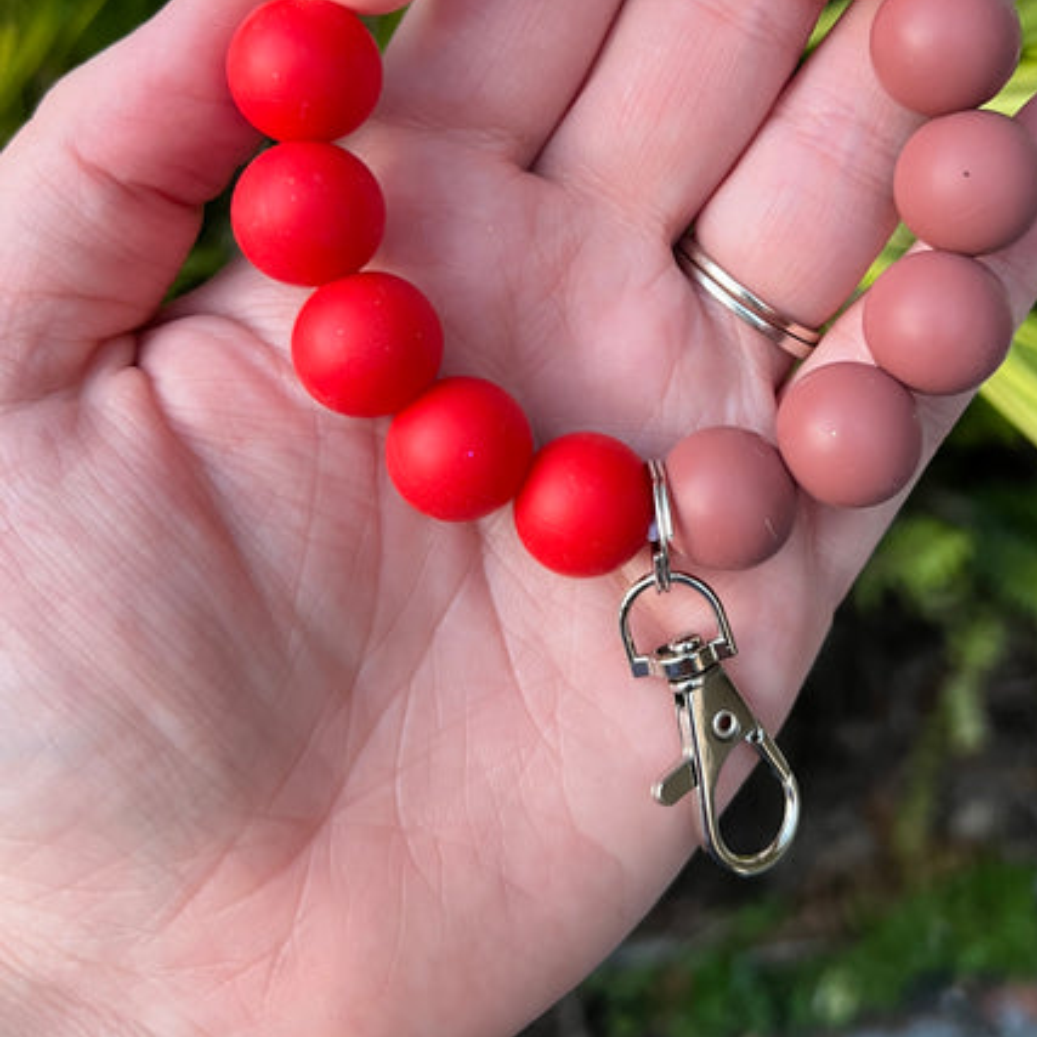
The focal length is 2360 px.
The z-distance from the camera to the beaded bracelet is 230 mm.
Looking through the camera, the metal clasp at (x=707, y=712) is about 235 mm away.
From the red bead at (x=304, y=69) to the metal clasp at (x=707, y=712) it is 75 mm.
